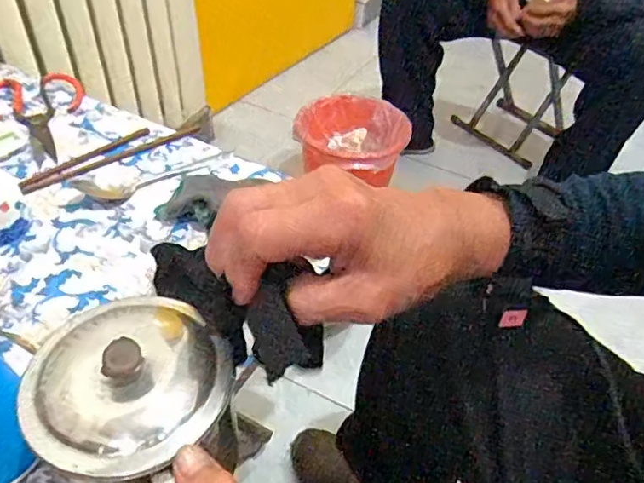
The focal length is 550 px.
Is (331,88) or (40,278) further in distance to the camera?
(331,88)

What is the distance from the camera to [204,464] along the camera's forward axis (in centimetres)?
27.3

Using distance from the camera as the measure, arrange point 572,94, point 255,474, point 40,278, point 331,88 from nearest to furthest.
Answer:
point 40,278 → point 255,474 → point 572,94 → point 331,88

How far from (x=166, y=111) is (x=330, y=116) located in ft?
1.237

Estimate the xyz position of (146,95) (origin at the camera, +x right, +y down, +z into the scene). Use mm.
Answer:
(-375, -313, 1205)

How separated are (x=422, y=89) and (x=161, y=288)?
119.7cm

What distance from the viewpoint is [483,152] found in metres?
1.653

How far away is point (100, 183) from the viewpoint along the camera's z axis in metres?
0.578

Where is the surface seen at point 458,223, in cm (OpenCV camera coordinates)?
(8.1, -1.1, 32.3)

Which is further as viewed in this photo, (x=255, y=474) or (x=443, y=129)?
(x=443, y=129)

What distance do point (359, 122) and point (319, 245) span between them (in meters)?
1.120

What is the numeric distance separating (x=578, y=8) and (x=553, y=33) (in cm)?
7.0

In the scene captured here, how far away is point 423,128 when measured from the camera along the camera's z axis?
1570mm

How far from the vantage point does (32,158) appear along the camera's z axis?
2.014 feet

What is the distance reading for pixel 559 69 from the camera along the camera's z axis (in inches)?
55.61

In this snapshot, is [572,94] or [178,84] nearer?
[178,84]

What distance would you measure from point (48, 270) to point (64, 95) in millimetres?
303

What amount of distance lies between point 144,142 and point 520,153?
1.317 m

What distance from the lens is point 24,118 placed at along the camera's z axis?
2.177 ft

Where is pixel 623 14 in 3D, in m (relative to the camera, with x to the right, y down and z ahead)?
(0.671, -0.505, 1.208)

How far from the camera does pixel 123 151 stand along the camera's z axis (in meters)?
0.629

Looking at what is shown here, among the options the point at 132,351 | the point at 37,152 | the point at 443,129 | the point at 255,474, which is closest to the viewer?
the point at 132,351

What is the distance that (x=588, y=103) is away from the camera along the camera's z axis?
139.4 centimetres
